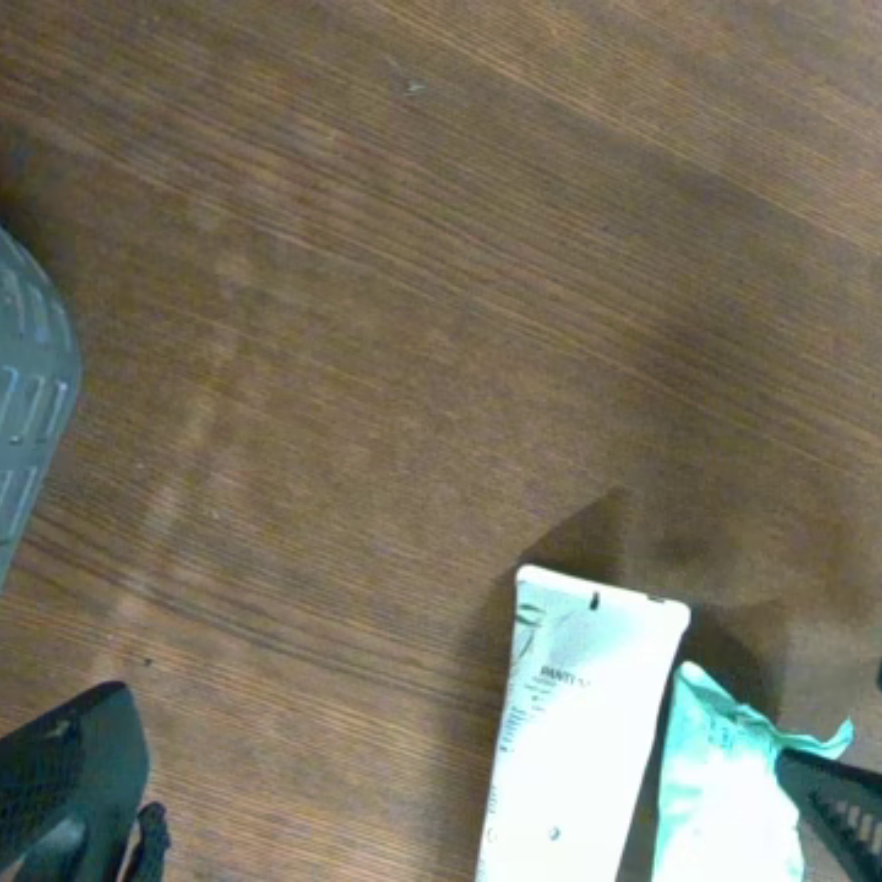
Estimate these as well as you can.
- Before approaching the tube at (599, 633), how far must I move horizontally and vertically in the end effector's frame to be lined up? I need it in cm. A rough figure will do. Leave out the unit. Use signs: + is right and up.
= (2, -14)
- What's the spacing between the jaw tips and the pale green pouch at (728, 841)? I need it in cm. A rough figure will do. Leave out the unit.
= 28
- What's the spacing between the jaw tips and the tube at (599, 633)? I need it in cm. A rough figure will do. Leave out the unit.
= 23
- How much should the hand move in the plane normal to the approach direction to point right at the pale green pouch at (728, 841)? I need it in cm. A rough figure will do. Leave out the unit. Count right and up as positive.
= (7, -22)
